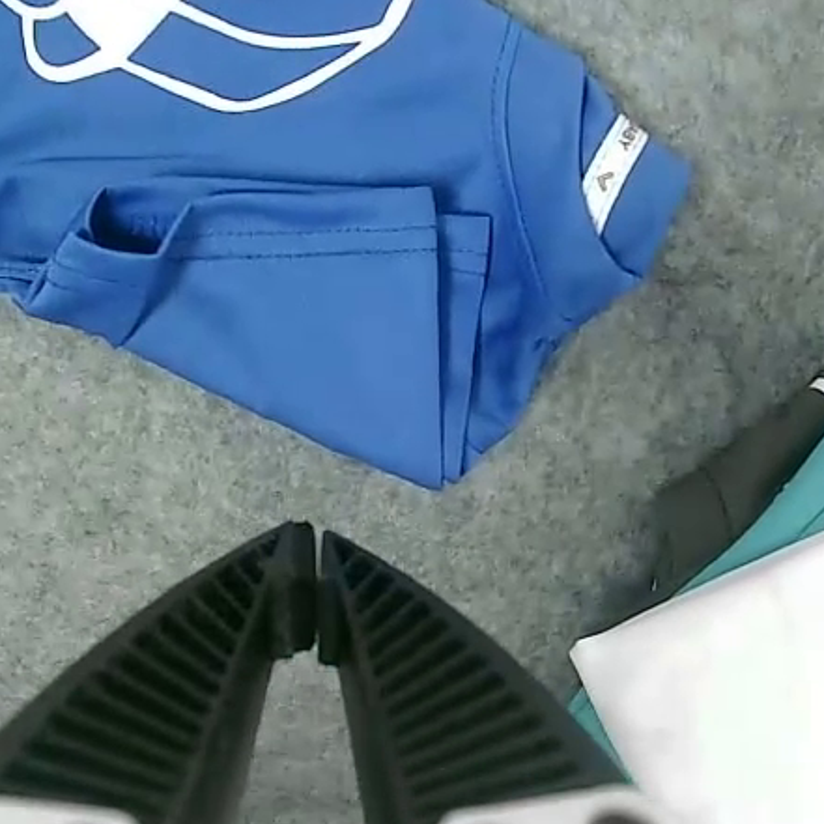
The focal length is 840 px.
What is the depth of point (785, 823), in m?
0.243
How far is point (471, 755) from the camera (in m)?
0.087
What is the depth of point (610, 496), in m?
0.278
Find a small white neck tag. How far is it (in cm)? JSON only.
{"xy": [611, 167], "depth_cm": 23.1}
